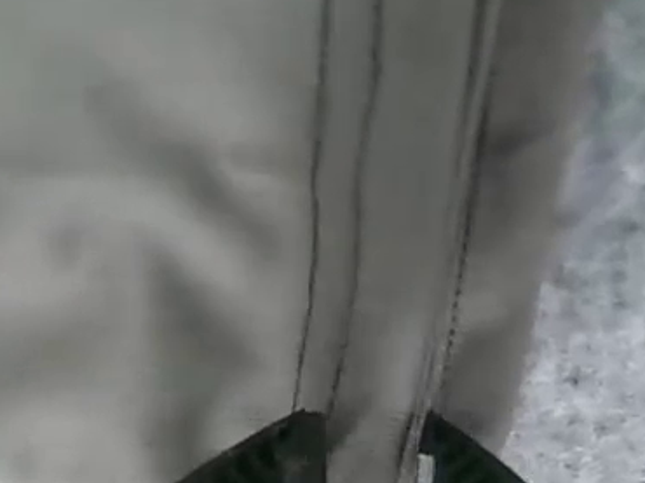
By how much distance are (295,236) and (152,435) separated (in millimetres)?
48

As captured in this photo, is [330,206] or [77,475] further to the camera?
[77,475]

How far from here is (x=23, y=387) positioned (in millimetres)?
137

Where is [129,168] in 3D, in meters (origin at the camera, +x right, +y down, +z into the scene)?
(-0.027, -0.010, 0.116)

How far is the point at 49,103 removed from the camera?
0.370 ft

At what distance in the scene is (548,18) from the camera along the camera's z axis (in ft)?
0.323

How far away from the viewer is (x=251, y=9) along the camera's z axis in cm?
10.3

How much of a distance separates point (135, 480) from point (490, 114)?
0.298 feet

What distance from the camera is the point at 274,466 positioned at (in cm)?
11.4

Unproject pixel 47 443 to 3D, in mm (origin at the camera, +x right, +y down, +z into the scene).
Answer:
(-49, 36, 141)

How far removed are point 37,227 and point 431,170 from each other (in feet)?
0.197

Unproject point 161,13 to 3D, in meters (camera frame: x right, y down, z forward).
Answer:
(-0.020, -0.029, 0.104)

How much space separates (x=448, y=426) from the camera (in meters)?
0.123

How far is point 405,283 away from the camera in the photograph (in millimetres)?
117

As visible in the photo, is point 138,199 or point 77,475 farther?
point 77,475

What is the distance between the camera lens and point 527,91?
0.339ft

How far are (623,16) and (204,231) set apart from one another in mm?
64

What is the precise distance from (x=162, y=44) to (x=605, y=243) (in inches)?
2.67

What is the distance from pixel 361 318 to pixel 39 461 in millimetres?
67

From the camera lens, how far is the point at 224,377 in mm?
132

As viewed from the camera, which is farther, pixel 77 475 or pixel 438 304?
pixel 77 475
